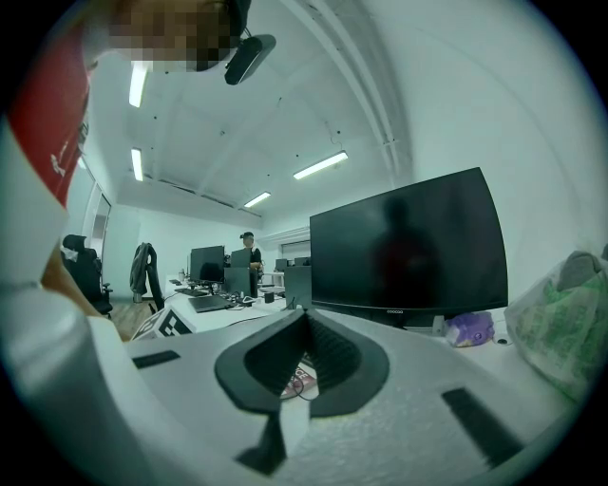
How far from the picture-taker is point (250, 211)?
5.597m

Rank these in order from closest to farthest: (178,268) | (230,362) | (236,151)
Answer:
(230,362), (236,151), (178,268)

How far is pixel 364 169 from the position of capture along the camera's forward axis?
3.414m

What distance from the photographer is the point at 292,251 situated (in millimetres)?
5412

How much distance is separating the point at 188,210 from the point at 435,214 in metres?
5.484

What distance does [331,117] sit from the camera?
2.086 metres

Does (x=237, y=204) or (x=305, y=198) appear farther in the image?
(x=237, y=204)

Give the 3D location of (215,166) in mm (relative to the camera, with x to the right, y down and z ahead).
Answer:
(-2227, -1795, 2964)

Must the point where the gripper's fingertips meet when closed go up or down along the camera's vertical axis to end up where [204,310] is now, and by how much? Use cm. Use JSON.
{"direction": "down", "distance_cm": 36.8}

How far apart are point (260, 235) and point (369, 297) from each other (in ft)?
19.027

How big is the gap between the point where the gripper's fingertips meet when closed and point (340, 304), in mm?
422

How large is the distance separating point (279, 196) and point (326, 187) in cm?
169.5

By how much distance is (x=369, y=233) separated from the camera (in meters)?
0.439

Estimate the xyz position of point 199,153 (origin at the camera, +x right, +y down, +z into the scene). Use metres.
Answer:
(-2.492, -2.016, 2.592)

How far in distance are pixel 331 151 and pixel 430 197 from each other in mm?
3232

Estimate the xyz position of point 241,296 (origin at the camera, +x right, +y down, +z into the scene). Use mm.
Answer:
(-522, 469, 1070)

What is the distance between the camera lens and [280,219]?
5.228m

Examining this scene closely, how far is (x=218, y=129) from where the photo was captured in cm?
212.6

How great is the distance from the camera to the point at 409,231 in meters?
0.355

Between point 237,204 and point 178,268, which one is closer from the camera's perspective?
point 178,268

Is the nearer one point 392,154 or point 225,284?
point 225,284

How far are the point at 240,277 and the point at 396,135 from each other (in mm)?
3189

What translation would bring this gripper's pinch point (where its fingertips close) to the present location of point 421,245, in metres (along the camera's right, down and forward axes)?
(0.322, -0.037, 0.222)

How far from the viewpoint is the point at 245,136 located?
89.81 inches

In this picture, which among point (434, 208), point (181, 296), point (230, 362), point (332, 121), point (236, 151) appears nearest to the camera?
point (230, 362)

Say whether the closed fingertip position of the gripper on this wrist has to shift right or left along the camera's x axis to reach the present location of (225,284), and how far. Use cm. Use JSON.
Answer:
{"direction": "left", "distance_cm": 80.2}

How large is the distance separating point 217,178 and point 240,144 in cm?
161.4
